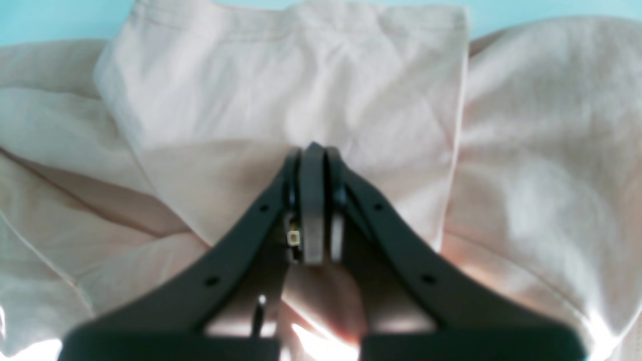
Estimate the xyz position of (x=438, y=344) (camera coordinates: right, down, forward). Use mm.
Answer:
(18, 25, 42)

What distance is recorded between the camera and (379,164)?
0.137 meters

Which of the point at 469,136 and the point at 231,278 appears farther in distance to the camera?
the point at 469,136

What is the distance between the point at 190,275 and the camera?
0.061m

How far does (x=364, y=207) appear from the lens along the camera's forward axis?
0.273ft

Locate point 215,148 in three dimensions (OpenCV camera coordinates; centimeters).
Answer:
(-5.3, -1.7, 14.0)

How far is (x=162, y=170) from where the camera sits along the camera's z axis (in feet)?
0.452

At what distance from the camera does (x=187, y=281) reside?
5.9cm

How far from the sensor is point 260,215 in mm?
81

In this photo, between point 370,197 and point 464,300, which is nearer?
point 464,300

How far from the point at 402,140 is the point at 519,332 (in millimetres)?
105

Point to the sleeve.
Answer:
(300, 85)

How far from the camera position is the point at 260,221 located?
0.259ft

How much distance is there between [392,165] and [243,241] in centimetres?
9.0

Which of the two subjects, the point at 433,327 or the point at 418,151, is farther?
the point at 418,151

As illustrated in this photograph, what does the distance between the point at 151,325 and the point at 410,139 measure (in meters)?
0.125

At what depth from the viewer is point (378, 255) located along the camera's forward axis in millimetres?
71

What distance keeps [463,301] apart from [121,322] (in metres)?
0.064
